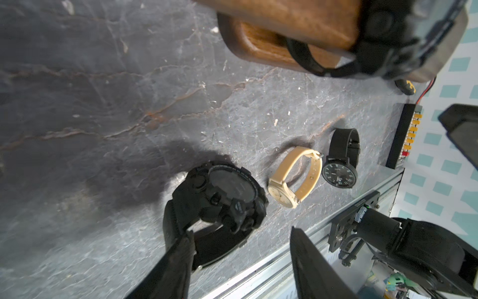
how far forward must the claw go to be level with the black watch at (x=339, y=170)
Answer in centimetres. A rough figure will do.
~11 centimetres.
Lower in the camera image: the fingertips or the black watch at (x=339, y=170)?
The fingertips.
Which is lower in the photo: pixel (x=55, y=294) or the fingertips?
Pixel (x=55, y=294).
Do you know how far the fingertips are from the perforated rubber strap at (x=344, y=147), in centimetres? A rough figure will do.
~17 centimetres.
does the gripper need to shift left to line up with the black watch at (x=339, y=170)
No.
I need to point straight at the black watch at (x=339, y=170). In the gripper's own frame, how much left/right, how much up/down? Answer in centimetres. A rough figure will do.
Right 12 centimetres; down 3 centimetres.
